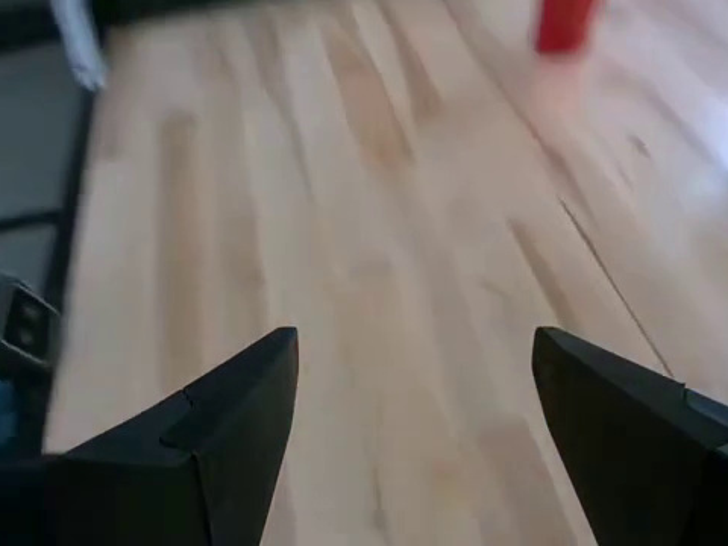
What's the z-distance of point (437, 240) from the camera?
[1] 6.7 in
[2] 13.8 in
2
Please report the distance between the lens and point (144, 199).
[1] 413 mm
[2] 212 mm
1
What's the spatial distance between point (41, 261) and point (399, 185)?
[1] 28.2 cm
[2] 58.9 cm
1
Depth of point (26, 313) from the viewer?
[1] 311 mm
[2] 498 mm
1
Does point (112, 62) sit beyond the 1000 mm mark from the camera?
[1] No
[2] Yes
1
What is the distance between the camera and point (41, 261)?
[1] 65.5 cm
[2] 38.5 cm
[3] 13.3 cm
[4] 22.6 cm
2
